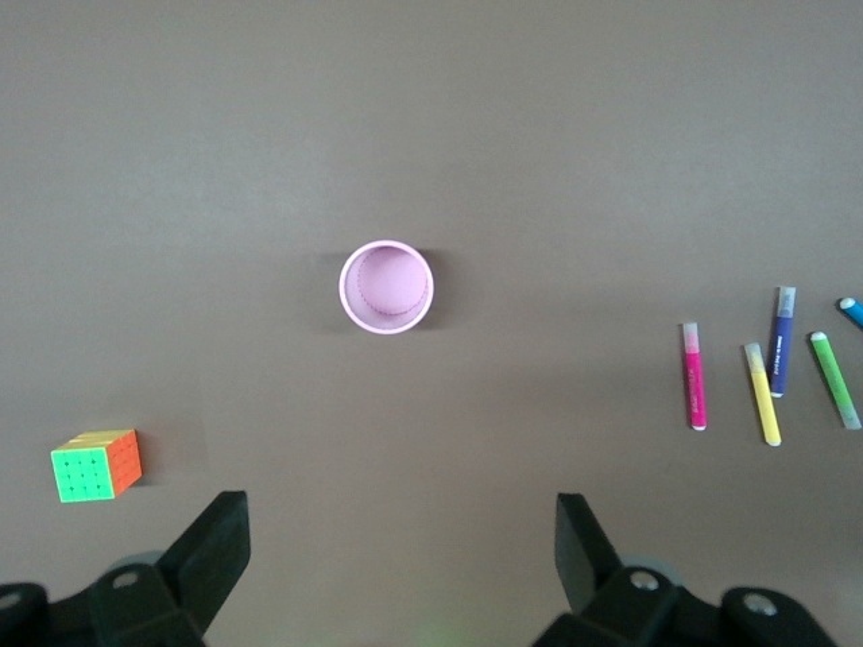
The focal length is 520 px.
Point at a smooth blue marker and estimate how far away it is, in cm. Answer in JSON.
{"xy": [780, 347], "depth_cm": 60.9}
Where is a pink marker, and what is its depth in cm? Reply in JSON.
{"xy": [691, 329], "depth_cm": 61.1}
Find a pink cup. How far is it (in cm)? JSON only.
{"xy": [384, 282], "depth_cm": 59.3}
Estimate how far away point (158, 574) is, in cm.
10.9
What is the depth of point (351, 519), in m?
0.643
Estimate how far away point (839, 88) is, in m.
0.574
